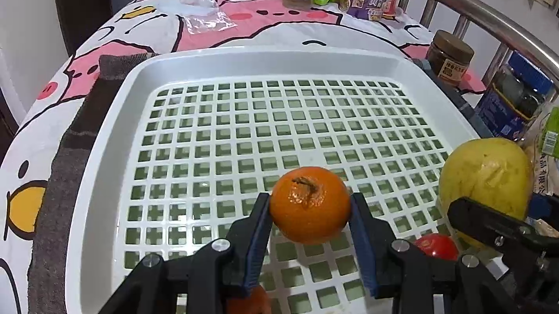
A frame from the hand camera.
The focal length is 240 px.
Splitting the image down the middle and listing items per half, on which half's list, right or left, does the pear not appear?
Left

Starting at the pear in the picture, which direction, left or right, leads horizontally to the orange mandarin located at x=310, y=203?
Left

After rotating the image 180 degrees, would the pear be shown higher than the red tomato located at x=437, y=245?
No

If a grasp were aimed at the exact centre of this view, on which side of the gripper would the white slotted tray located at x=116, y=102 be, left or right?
Left

